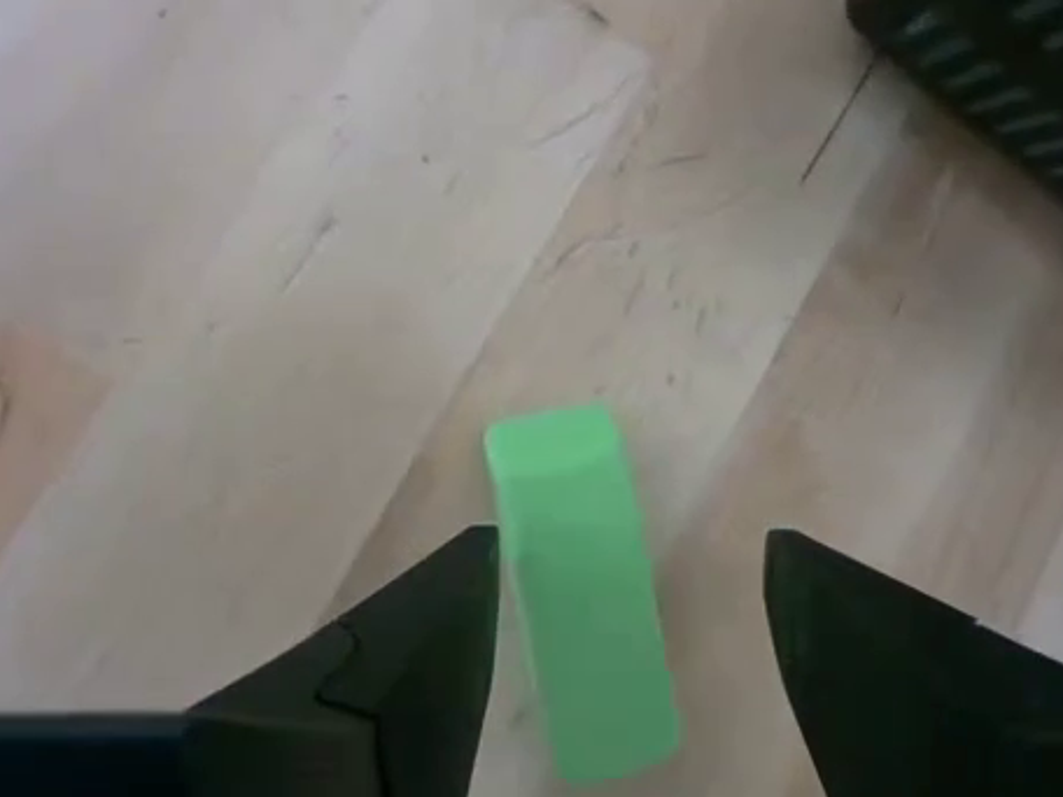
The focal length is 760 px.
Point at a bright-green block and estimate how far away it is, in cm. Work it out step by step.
Location: (574, 551)
Opposite edges: (546, 413), (622, 774)
Size in pixels = sqrt((622 - 546)**2 + (774 - 413)**2) = 369 px
Physical size ~ 6.1 cm
Distance = focal length * physical size / size in pixels = 760 * 6.1 / 369 = 12.6 cm
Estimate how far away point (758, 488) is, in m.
0.140
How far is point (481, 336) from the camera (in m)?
0.125
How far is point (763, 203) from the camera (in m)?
0.138
